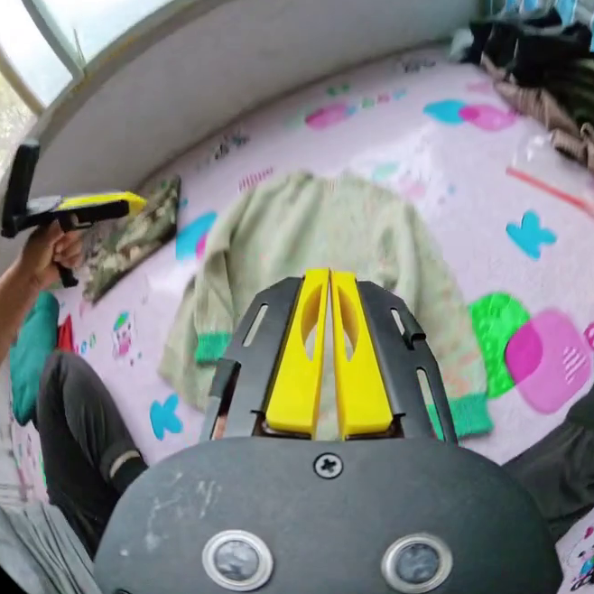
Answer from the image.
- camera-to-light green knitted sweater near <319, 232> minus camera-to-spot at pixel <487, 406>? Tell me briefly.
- My estimate is 210 mm.
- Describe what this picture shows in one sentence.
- A person sits on a pink patterned floor covering with handheld yellow and black grippers, facing a light green sweater laid out flat, with other clothes or fabric lying around the edges.
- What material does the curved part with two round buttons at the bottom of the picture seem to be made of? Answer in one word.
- Plastic
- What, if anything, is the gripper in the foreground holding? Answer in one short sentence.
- The gripper isn't holding anything.
